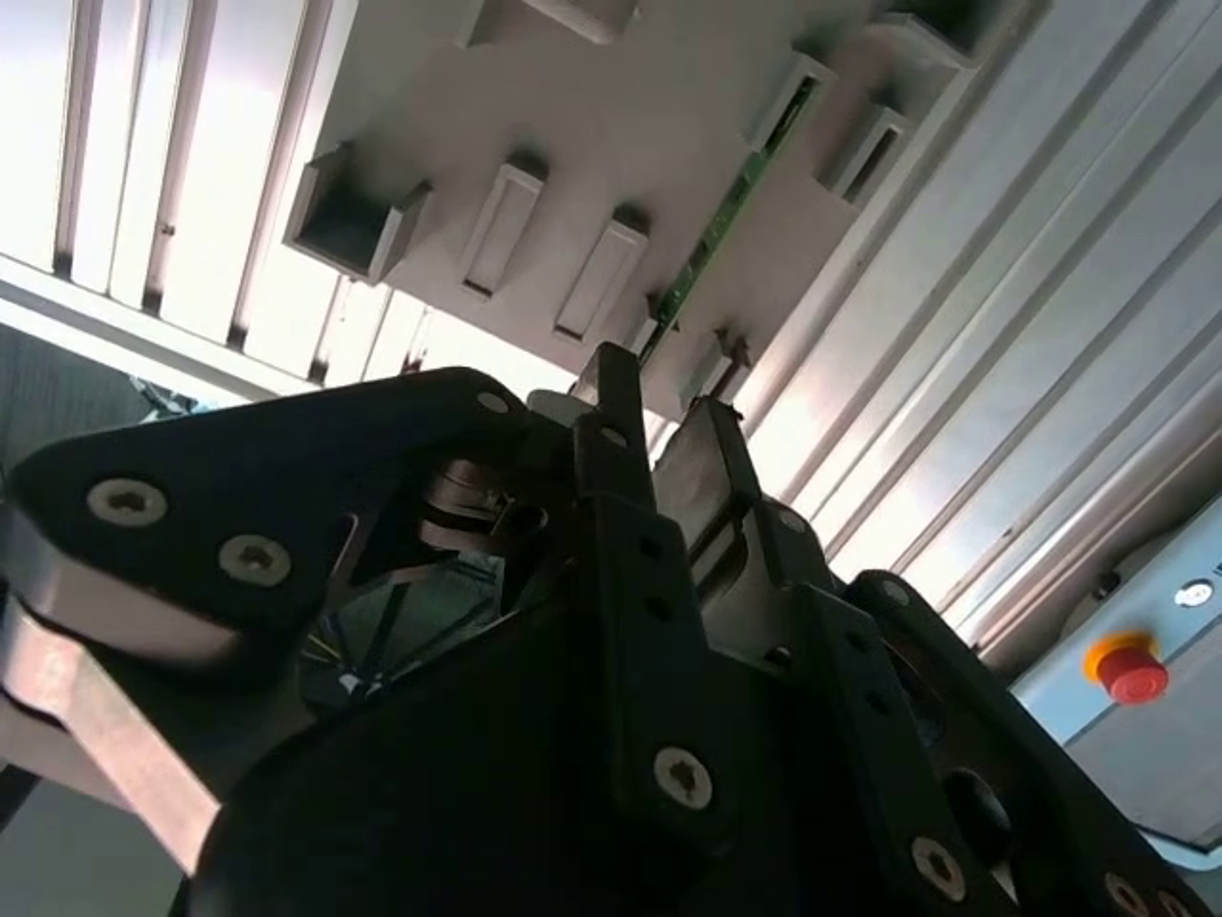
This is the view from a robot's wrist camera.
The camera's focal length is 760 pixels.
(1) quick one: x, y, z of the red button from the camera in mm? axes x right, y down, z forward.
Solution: (260, 111, 369)
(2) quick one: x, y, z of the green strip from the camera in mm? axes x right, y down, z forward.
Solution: (56, -109, 292)
